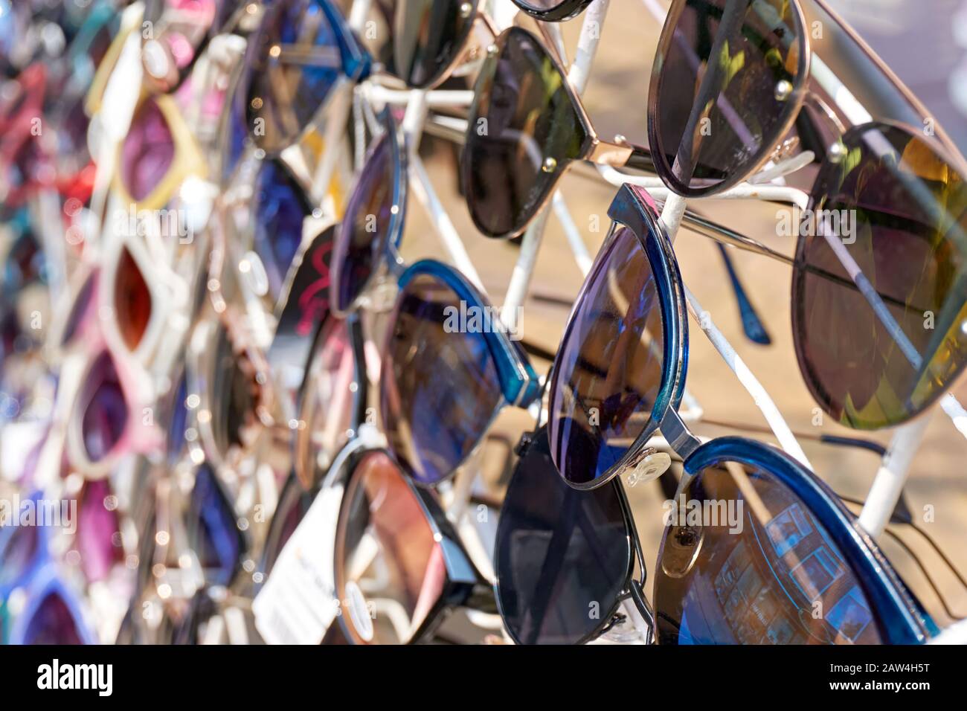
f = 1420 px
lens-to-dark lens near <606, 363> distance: 30.7 centimetres
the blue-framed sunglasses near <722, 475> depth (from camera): 28.1 centimetres
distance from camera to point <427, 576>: 38.8 centimetres
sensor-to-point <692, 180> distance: 29.0 centimetres
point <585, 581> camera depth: 32.3 centimetres
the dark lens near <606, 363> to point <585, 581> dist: 5.2 centimetres
